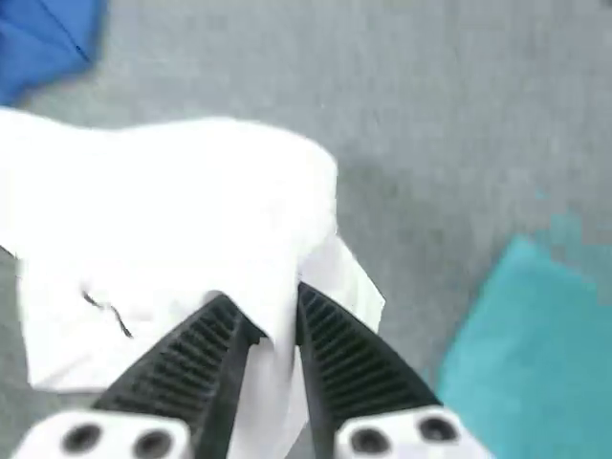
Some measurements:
[request] Compute the depth of the surface at <417, 190> in camera coordinates. Give it in inches. A rough figure will do. Write numbers in words.
[reply] Eleven inches.
[request] Depth of the surface at <369, 119> from the viewer? Give it in inches. A rough figure will do. Write numbers in words.
[reply] Eleven inches.
[request] What distance separates the surface at <388, 394> from the camera? Give it in inches. A rough figure will do. Write numbers in words.
[reply] Three inches.
[request] Could you estimate how far the surface at <79, 17> is from the camera? Give it in inches. A rough figure will do. Write numbers in words.
[reply] Eleven inches.
[request] The surface at <568, 181> from the surface at <369, 119>, distance? Give it in inches. A rough figure will do. Write numbers in words.
[reply] Six inches.
[request] What's the camera depth reading for the surface at <568, 181>? Give it in inches. A rough figure will do. Write numbers in words.
[reply] Twelve inches.
[request] Estimate the distance that separates the surface at <417, 190> and the surface at <20, 432>. Give it in inches. A rough figure will do. Write numbers in words.
[reply] Twelve inches.
